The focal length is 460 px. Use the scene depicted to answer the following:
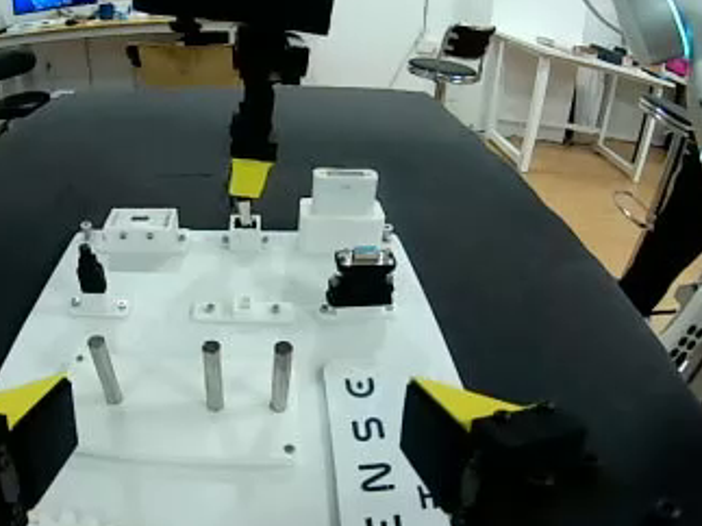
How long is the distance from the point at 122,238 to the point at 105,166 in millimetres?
194

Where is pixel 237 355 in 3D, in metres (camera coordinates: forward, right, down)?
(0.239, -0.059, 0.051)

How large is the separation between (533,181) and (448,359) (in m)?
2.582

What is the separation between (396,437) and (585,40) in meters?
3.291

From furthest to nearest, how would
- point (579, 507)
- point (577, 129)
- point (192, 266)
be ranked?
point (577, 129) > point (192, 266) > point (579, 507)

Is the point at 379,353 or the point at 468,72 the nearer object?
the point at 379,353

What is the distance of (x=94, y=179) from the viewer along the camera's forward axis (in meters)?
0.405

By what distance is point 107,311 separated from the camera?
0.810 feet

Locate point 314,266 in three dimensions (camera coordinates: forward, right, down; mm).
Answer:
(318, -26, 2)

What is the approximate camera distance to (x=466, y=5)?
2.627m

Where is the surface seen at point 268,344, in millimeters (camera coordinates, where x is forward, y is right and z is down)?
(250, -45, 46)

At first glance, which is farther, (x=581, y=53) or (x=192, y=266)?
(x=581, y=53)

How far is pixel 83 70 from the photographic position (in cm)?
245.1

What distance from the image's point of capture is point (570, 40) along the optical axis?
2515mm

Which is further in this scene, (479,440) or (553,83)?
(553,83)

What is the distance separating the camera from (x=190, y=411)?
7.80 inches

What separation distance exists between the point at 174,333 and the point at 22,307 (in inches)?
4.42

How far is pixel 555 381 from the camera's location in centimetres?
25.4

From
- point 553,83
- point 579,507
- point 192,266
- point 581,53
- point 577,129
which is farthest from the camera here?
point 577,129

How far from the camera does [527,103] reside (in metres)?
2.893

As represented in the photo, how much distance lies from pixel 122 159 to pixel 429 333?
37.8 cm

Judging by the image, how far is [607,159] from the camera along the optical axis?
123.93 inches

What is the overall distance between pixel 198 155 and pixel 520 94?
2.920m
